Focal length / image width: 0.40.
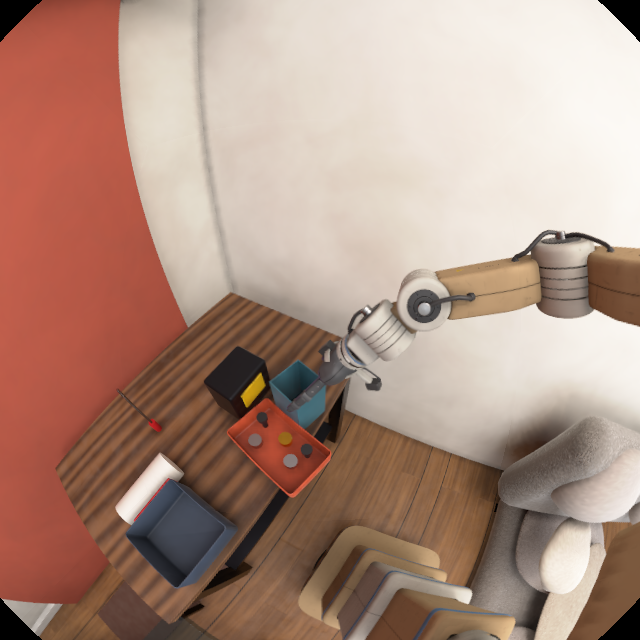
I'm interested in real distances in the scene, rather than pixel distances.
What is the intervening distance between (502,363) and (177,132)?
4.697 feet

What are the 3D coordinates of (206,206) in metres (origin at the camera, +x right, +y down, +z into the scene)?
(-0.480, -0.480, 0.933)

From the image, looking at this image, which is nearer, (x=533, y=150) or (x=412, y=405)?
(x=533, y=150)

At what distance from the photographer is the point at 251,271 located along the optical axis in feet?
3.67

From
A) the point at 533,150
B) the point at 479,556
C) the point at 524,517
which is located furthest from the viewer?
the point at 479,556

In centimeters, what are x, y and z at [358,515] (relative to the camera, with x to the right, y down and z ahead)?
(19.6, 99.6, 102.7)

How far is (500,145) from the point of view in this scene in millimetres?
384

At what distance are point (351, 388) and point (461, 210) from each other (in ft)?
3.33

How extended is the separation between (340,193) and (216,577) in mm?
1324

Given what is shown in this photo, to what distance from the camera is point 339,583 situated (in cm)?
55.4

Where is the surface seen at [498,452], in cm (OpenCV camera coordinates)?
(97.6, 72.4, 102.5)

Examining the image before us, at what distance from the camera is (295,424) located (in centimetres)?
57.7

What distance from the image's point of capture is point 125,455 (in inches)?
19.83

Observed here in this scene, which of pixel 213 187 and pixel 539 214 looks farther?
pixel 213 187

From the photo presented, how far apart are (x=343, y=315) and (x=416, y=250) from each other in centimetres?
41.1

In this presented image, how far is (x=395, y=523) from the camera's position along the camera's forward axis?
97.9 centimetres

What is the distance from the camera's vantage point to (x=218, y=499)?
18.32 inches

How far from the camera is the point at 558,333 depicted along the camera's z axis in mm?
550

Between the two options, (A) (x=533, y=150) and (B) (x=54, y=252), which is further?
(B) (x=54, y=252)

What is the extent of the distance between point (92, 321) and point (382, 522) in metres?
1.50

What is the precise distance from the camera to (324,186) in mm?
694

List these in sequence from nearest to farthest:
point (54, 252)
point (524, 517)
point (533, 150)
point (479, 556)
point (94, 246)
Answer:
point (533, 150)
point (54, 252)
point (94, 246)
point (524, 517)
point (479, 556)

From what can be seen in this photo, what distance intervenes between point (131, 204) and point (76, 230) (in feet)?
0.61
